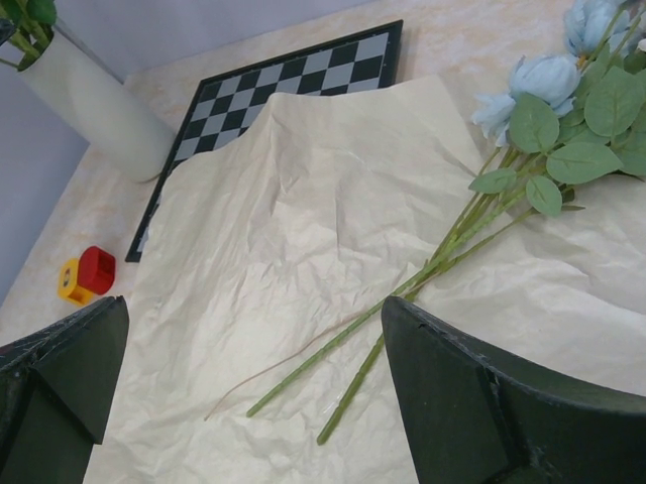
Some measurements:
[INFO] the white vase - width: 83 mm
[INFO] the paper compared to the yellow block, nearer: the paper
